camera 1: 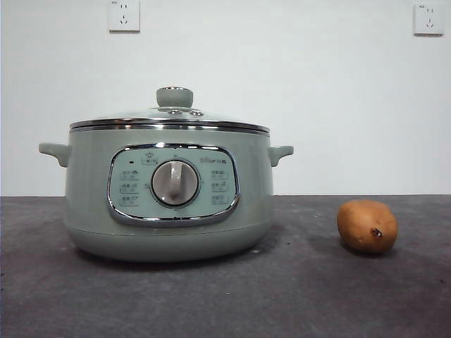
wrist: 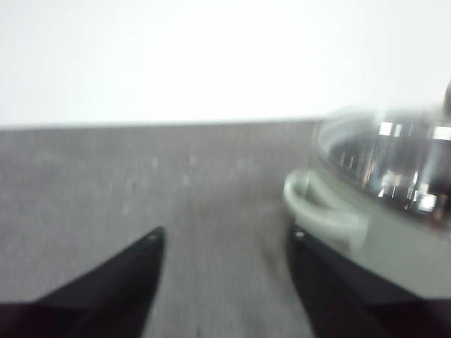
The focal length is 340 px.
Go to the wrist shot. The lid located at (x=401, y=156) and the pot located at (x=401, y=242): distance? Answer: 20.2 cm
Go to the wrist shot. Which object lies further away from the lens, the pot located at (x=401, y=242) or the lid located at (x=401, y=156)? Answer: the lid
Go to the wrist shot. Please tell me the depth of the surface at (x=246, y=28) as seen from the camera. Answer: 69.9 cm
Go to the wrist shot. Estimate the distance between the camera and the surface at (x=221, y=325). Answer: 29.6 cm
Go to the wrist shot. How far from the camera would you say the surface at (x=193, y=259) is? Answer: 36.9 cm
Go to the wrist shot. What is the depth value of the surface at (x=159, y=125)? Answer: 75.6 cm
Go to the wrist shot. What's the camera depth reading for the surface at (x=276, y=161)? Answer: 60.4 cm
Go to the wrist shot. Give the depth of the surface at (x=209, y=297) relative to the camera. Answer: 32.3 cm
